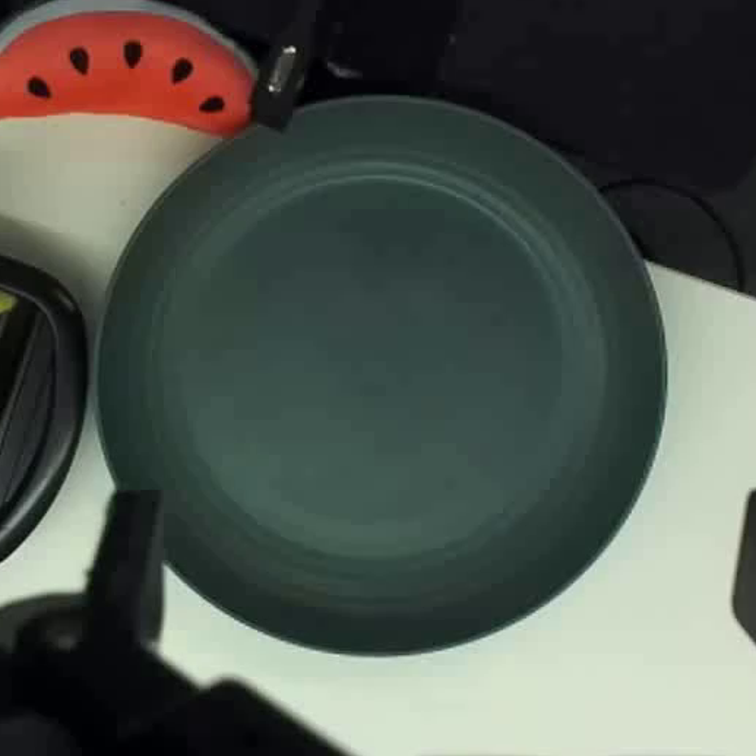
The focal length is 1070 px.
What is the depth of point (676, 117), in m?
0.46
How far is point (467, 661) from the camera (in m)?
0.52
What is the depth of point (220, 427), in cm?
51.2
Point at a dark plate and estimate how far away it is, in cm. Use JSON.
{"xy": [380, 370], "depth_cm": 50.1}
